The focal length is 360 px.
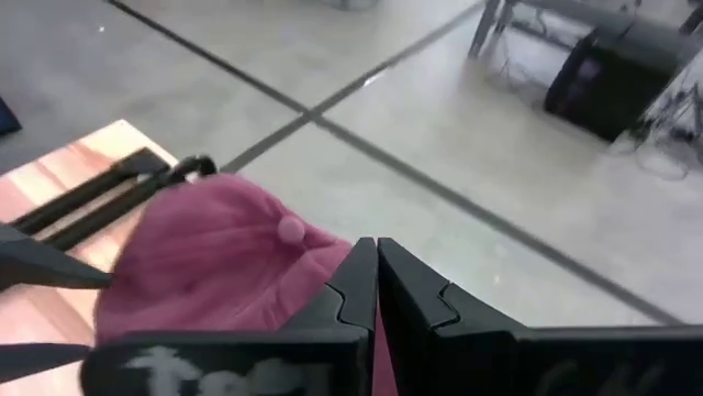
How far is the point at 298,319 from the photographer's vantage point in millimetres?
61

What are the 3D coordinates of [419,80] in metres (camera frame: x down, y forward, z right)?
(-0.790, 2.447, 0.477)

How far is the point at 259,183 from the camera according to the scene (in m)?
1.707

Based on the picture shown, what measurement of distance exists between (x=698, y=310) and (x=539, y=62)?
1841mm

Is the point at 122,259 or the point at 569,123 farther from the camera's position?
the point at 569,123

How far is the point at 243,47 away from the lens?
246.9 centimetres

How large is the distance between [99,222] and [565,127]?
8.375 feet

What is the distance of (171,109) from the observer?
1.967 m

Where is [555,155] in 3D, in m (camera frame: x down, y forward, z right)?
(-0.240, 2.104, 1.220)

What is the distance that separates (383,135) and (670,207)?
161.2 centimetres

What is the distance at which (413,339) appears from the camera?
0.073m

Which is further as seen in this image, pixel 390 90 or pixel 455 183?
pixel 390 90

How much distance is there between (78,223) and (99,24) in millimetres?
2703

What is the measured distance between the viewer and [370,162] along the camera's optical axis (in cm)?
188.5

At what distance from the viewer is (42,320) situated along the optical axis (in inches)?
15.84

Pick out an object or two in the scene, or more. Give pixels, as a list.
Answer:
- top button [292,229]

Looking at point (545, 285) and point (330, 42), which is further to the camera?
point (330, 42)

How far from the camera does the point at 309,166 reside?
181.5cm
